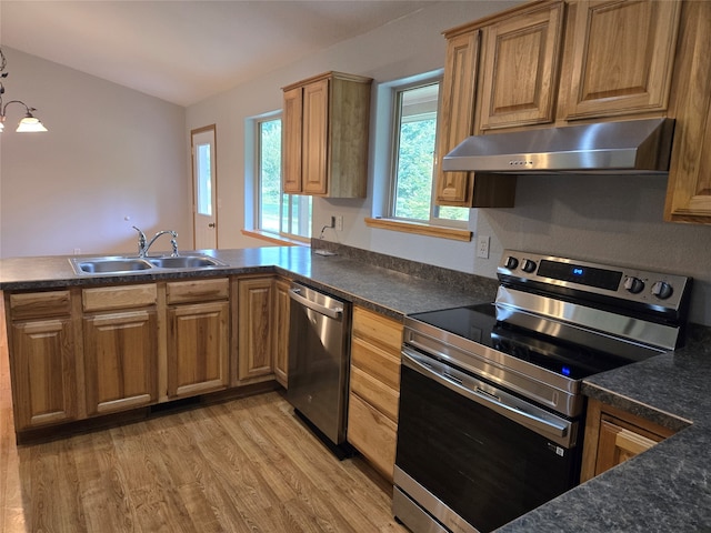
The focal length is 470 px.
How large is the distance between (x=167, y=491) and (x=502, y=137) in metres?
2.09

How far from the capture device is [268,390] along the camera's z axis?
3199 millimetres

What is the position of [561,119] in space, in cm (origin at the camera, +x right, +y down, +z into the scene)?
(73, -52, 167)

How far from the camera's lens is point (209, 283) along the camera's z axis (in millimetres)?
2775

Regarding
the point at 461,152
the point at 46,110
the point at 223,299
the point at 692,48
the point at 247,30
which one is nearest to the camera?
the point at 692,48

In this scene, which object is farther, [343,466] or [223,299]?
[223,299]

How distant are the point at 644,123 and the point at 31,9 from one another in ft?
16.2

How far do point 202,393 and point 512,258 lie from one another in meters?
1.99

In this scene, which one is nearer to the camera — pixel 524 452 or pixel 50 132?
pixel 524 452

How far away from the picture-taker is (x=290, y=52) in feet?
12.1

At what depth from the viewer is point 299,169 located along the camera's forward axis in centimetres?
329

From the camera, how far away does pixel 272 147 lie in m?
4.64

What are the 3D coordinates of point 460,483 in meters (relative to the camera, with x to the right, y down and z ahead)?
(0.37, 0.76, 1.65)

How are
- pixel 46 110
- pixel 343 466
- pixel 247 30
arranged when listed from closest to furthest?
pixel 343 466, pixel 247 30, pixel 46 110

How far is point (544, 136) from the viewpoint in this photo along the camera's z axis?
1657 mm

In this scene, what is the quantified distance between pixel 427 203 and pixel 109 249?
5168 millimetres

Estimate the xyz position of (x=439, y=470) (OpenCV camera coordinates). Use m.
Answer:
(0.31, 0.75, 1.75)

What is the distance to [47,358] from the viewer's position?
2383 millimetres

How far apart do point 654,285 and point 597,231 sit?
0.32 m

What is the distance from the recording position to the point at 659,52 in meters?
1.40

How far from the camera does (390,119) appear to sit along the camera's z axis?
3.06 m

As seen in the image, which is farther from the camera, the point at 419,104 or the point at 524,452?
the point at 419,104

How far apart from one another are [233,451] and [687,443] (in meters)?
2.07
